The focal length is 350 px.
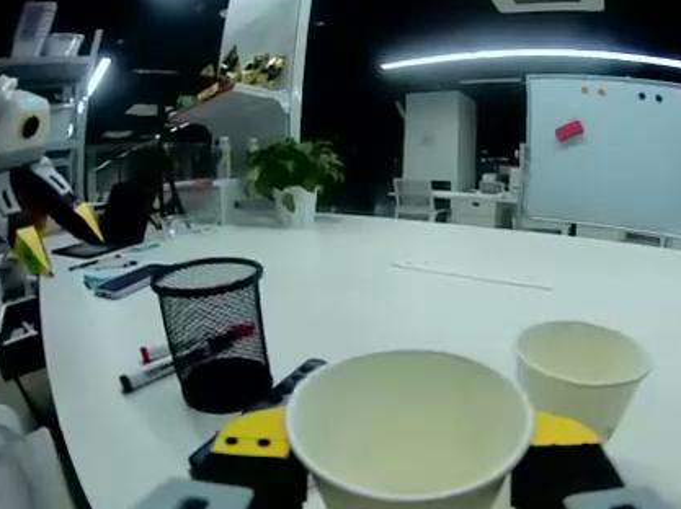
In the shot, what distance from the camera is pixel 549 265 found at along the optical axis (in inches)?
24.04

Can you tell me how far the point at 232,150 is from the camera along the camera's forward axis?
1714 mm

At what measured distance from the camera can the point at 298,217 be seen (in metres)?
1.178

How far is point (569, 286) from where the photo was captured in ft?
1.556

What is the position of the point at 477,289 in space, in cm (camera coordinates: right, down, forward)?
(20.7, 5.5, 49.2)

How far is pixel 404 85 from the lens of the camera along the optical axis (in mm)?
5488

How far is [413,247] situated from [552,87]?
93.0 centimetres

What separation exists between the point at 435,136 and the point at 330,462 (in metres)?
6.248

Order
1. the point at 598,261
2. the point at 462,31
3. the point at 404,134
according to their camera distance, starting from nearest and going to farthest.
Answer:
the point at 598,261, the point at 462,31, the point at 404,134

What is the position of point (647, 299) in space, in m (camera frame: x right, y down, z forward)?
(0.472, 0.076, 0.376)

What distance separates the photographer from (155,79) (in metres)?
1.057

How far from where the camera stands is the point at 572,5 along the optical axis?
1.791m

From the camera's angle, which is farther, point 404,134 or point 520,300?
point 404,134

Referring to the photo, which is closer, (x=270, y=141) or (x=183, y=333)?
(x=183, y=333)

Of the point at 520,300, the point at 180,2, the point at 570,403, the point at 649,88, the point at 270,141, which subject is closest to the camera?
the point at 570,403

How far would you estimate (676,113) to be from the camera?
28.06 inches

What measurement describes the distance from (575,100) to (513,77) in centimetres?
434.6

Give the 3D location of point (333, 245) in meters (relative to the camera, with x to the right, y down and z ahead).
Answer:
(-0.017, -0.022, 0.865)

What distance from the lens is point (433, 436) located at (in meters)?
0.115

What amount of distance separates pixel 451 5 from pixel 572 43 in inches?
58.87

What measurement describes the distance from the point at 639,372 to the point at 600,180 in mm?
1239

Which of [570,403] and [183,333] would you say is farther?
[183,333]

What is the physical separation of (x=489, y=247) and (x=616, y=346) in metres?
0.703
